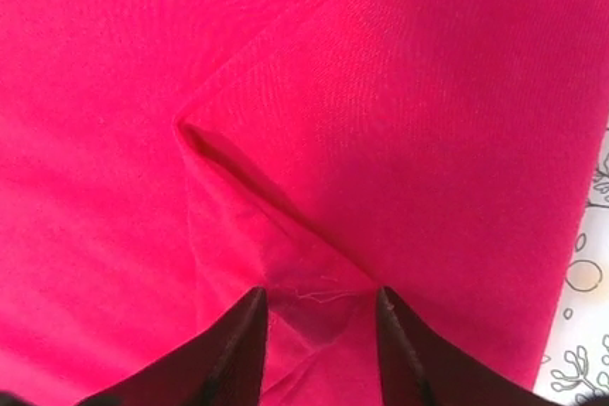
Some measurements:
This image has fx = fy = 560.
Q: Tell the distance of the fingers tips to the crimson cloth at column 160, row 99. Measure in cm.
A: It measures 7.2 cm.
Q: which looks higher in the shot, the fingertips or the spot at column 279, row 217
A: In the shot, the spot at column 279, row 217 appears higher than the fingertips.
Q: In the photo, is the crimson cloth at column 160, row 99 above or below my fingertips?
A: In the photo, the crimson cloth at column 160, row 99 is above the fingertips.
